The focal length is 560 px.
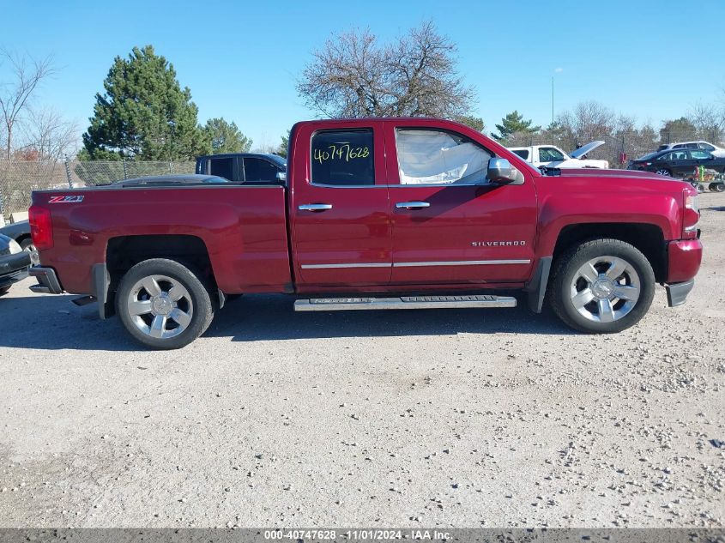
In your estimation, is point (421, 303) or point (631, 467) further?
point (421, 303)

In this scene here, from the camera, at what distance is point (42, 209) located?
5.01 meters

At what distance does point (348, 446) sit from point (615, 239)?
3276 mm

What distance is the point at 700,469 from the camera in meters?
2.94

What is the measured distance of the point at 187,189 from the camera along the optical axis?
4.97 m

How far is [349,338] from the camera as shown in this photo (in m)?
5.29

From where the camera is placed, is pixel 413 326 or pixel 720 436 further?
pixel 413 326

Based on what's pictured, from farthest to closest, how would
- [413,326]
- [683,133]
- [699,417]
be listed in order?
[683,133]
[413,326]
[699,417]

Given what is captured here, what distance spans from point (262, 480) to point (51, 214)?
11.3 feet

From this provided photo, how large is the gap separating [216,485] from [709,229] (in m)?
11.3

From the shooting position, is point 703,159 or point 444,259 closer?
point 444,259

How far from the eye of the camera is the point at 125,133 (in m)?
30.2

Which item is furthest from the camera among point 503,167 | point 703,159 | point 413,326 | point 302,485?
point 703,159

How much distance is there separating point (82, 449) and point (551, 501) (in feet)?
9.00

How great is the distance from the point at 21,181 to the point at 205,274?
1646cm

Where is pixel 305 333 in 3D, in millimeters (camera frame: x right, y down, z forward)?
(-559, 610, 5492)

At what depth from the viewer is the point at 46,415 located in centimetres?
394

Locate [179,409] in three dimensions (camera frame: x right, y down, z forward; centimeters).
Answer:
(-129, 98, 393)

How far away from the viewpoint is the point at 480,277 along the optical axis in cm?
514

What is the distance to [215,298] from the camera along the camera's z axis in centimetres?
538

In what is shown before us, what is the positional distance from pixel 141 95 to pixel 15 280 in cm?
2495

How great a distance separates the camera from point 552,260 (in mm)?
5117

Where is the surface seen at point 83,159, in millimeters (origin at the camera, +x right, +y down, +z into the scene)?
(-15339, -6136, 30609)
